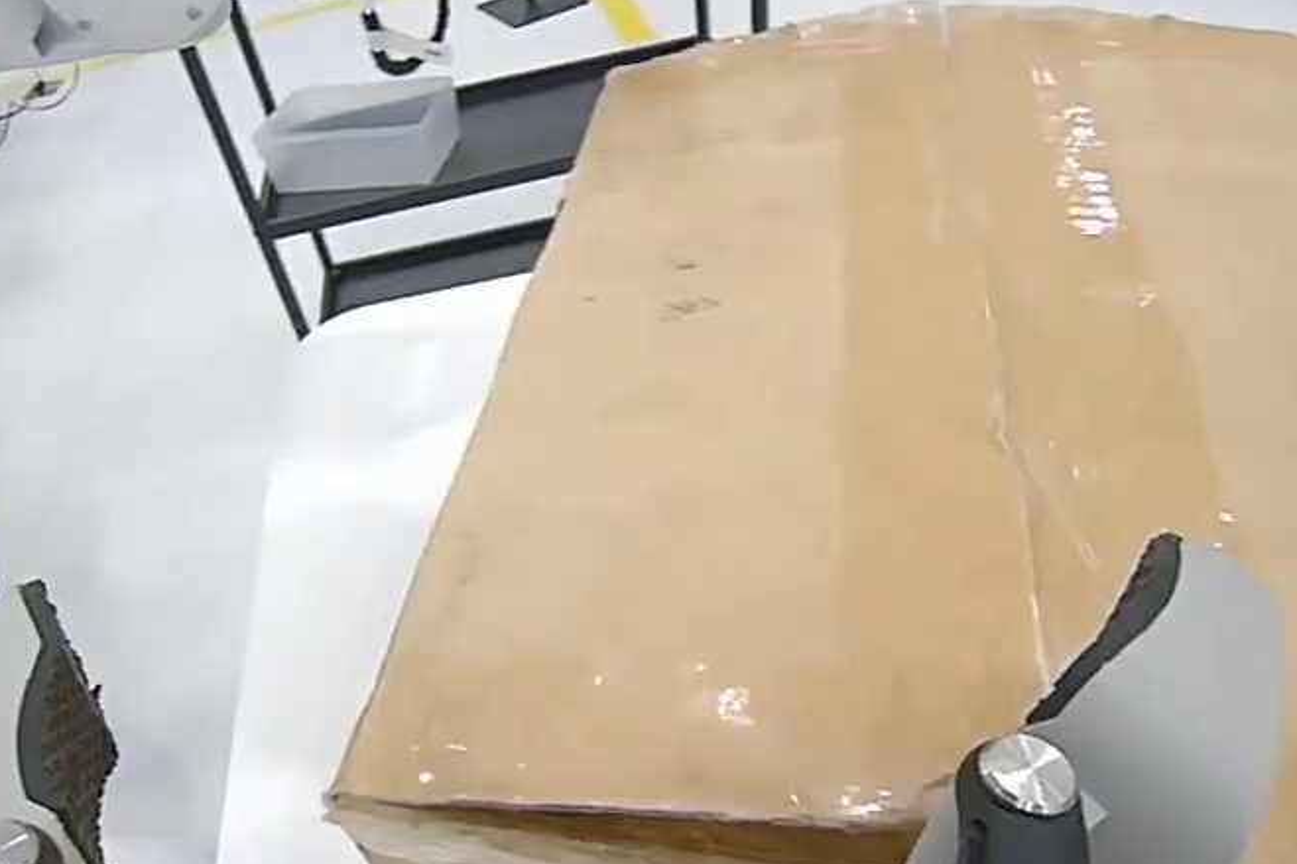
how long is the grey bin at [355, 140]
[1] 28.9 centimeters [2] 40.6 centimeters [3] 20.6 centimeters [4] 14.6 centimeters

[1]

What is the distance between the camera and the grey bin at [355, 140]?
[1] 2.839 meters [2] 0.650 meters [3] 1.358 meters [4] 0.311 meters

[3]

